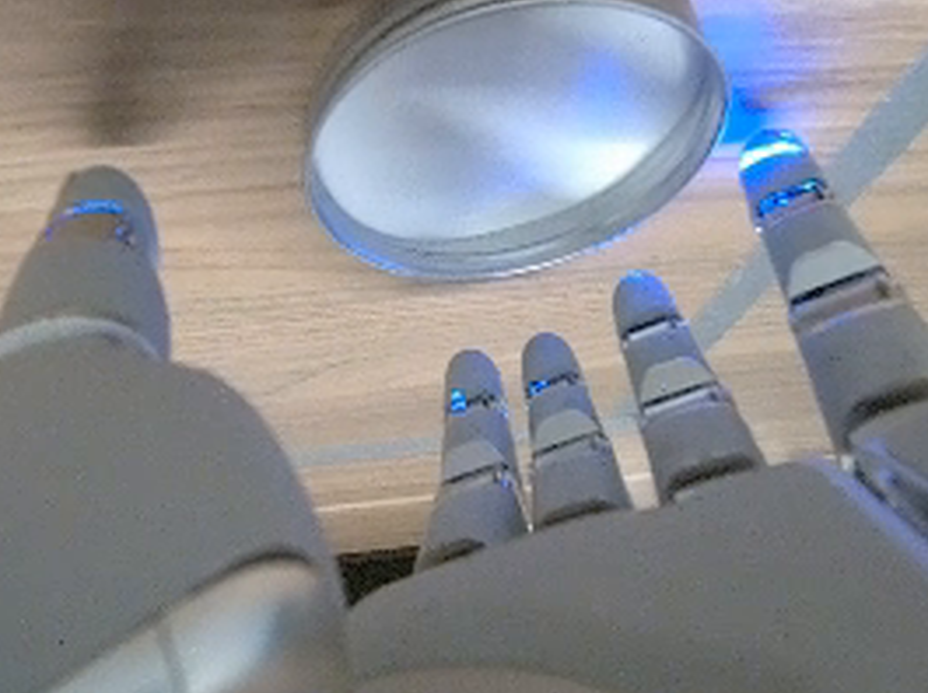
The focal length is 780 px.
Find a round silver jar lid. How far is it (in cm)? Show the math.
Location: (513, 106)
Endpoints: (308, 200), (698, 26)
Span in pixels = √((698 − 308)² + (200 − 26)²) = 427 px
Actual span ≈ 8.2 cm
Depth = focal length × actual span ÷ span in pixels = 780 × 8.2 ÷ 427 = 15.0 cm
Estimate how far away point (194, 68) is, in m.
0.147
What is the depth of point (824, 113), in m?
0.180
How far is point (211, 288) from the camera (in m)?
0.218
